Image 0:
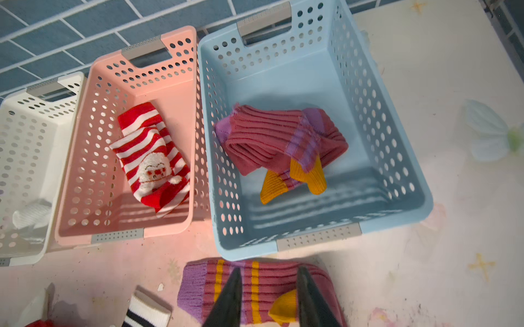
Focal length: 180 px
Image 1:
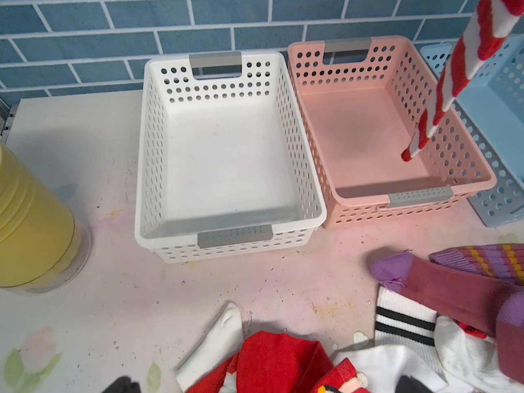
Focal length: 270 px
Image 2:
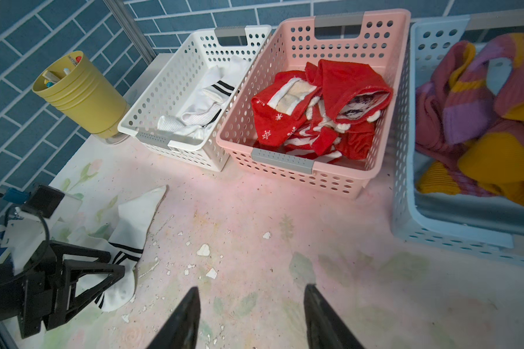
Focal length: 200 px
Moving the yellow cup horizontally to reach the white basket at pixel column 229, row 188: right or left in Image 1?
right
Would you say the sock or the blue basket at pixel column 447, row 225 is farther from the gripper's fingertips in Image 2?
sock
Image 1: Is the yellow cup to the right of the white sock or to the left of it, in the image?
left
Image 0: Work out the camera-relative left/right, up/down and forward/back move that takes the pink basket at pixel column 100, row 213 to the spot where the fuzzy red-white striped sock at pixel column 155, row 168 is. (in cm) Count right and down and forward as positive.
(10.8, -6.9, -2.8)
